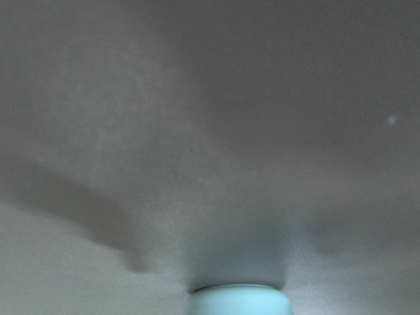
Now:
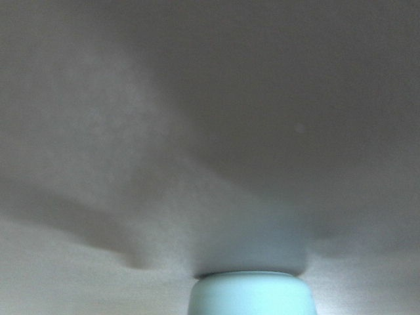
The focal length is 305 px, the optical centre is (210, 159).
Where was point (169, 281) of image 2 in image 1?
[164, 295]
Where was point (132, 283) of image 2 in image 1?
[129, 298]
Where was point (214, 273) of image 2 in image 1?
[206, 287]
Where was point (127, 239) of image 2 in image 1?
[133, 250]
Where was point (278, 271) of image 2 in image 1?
[264, 284]
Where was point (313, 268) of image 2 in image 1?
[294, 281]
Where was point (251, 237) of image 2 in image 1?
[238, 248]
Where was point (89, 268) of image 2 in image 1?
[93, 280]
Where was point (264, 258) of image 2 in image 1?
[251, 270]
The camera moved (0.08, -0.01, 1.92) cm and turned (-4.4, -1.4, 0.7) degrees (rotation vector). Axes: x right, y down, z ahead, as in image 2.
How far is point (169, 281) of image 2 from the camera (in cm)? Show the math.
Same point in image 1: (164, 295)
Lens distortion: small
Corrected for the turn = (164, 295) rotated by (4.4, 1.4, -0.7) degrees = (174, 268)
Disparity in y = 268 - 281 = -13 px
Pixels from centre = 268 - 159 = 109 px
Depth = (focal length * move down - pixels from centre * move ahead) / disparity = (305 * (-0.01) - 109 * 1.92) / (-13) = (-3.05 - 209.28) / (-13) = -212.33 / (-13) = 16.3 cm
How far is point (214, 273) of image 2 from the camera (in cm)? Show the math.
Same point in image 1: (206, 287)
Lens distortion: small
Corrected for the turn = (206, 287) rotated by (4.4, 1.4, -0.7) degrees = (215, 260)
Disparity in y = 260 - 273 = -13 px
Pixels from centre = 260 - 159 = 101 px
Depth = (focal length * move down - pixels from centre * move ahead) / disparity = (305 * (-0.01) - 101 * 1.92) / (-13) = (-3.05 - 193.92) / (-13) = -196.97 / (-13) = 15.2 cm
